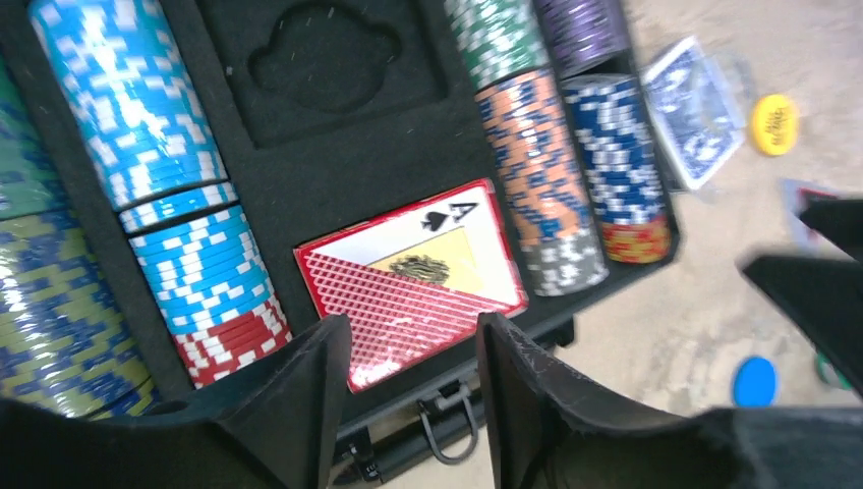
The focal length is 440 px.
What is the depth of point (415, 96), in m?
0.203
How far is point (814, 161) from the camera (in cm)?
38.9
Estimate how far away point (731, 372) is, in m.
0.357
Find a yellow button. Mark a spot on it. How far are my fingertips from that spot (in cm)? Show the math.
Where the fingertips would meet: at (415, 323), depth ~ 14.8 cm
Yellow button: at (774, 124), depth ~ 36.0 cm
Forward = object depth - fingertip depth = 36.0 - 14.8 = 21.2 cm
Right of the fingertips ~ 28.9 cm
Down from the fingertips ~ -12.8 cm
Total distance = sqrt(forward**2 + right**2 + down**2) = sqrt(21.2**2 + 28.9**2 + (-12.8)**2) = 38.1 cm
